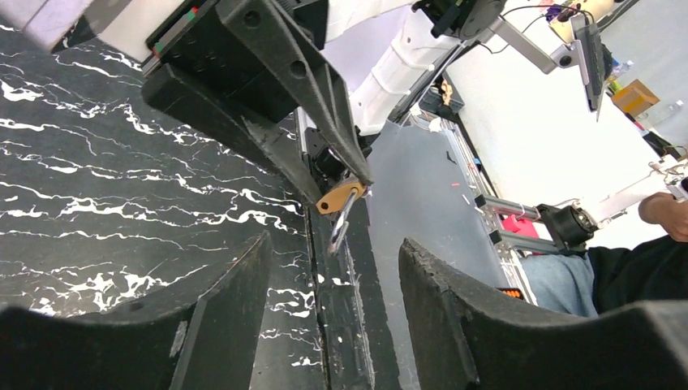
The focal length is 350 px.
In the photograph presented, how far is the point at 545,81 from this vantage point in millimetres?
2441

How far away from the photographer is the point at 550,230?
1.009 m

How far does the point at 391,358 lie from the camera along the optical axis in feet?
1.755

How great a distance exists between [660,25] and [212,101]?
2.930 meters

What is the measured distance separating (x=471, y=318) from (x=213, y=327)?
0.187ft

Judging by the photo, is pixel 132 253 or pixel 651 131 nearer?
pixel 132 253

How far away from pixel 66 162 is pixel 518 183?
103.18 inches

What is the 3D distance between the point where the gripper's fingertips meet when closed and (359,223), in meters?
0.509

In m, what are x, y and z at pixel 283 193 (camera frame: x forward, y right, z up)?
(0.605, -0.093, 0.008)

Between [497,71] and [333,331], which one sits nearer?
[333,331]

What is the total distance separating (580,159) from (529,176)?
330 millimetres

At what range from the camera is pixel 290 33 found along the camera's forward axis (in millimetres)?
170

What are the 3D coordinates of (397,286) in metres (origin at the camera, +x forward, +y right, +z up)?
(0.625, 0.107, -0.157)

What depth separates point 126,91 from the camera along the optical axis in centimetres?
55.5

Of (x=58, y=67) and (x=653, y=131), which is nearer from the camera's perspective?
(x=58, y=67)

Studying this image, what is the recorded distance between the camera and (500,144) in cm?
265.7

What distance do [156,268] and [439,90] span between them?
108.52 inches

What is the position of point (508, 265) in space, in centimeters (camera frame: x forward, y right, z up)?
(85.2, 41.7, -16.3)

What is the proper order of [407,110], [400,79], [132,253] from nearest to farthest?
[132,253] → [400,79] → [407,110]

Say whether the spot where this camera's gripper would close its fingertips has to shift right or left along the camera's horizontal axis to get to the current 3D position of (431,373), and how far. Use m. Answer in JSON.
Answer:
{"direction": "right", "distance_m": 0.028}

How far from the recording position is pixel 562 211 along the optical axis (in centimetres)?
101.0

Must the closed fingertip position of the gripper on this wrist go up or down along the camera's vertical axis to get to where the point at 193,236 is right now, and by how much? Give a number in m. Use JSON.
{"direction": "down", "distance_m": 0.035}

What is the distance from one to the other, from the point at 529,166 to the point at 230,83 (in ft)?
8.679

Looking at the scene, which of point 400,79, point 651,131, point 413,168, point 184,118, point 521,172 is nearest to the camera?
point 184,118

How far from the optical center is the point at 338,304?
541 mm

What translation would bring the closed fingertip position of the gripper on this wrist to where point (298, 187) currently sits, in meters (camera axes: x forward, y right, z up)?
(0.062, -0.021, 0.024)

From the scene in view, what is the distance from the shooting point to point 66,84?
1.662 ft
